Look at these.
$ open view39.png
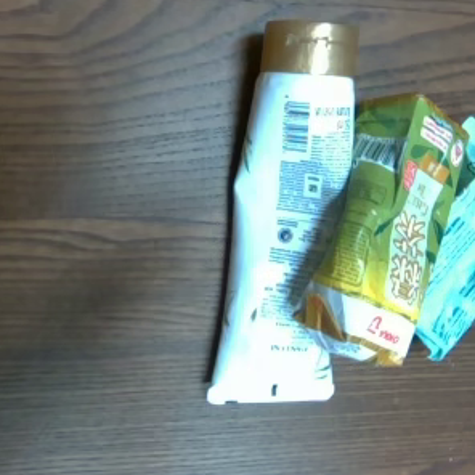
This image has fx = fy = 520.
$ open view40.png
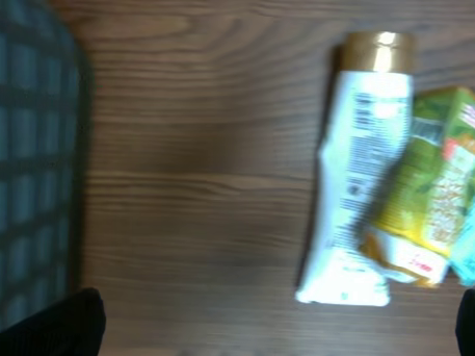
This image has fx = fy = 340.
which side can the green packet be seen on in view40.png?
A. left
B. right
B
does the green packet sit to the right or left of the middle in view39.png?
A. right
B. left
A
